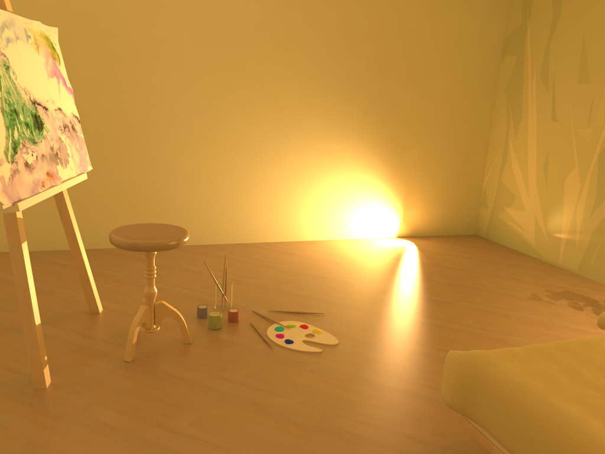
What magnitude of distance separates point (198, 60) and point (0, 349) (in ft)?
7.82

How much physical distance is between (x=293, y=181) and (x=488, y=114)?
6.44 feet

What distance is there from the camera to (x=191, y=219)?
4097mm

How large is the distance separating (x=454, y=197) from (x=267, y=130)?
193cm

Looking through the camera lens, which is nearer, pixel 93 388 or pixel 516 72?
pixel 93 388

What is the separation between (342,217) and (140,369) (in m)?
2.62

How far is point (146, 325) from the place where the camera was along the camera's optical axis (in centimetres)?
240

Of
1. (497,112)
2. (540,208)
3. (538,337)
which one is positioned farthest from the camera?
(497,112)

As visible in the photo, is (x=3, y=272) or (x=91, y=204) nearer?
(x=3, y=272)

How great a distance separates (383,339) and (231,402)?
0.95 meters

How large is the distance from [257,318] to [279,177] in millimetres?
1690

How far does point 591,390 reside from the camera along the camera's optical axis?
1.46 m

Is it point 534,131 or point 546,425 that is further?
point 534,131

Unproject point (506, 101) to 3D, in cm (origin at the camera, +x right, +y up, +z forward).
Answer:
(182, 111, 467)

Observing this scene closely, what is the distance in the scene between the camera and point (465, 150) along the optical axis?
15.8 ft

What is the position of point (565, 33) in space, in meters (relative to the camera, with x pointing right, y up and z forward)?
(2.04, 1.49, 4.06)

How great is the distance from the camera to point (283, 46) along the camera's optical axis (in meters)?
4.02

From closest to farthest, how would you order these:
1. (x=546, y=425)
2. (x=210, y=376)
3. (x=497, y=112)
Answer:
(x=546, y=425) → (x=210, y=376) → (x=497, y=112)

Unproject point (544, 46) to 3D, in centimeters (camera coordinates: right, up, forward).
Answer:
(196, 147, 425)

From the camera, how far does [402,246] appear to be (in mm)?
4505

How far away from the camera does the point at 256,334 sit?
265 centimetres

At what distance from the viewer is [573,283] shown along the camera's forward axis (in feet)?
12.4

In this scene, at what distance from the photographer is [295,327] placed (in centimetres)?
274
